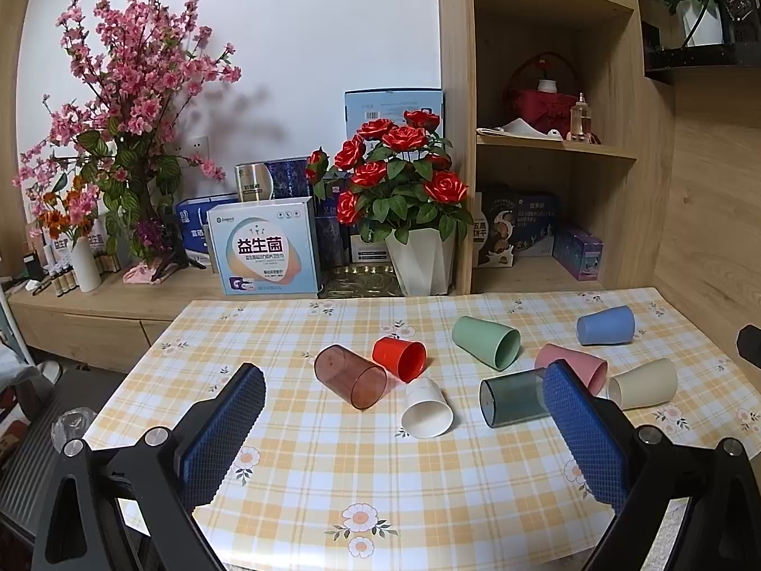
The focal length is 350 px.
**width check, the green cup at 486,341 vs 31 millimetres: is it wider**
Yes

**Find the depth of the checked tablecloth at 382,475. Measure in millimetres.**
355 millimetres, roughly.

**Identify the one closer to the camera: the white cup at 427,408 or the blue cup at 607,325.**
The white cup is closer to the camera.

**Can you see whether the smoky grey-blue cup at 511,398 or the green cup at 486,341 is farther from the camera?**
The green cup, it's more distant.

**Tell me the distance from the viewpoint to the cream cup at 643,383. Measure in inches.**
15.3 inches or so.

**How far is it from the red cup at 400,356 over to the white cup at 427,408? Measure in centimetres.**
Straight line: 10.5 centimetres.

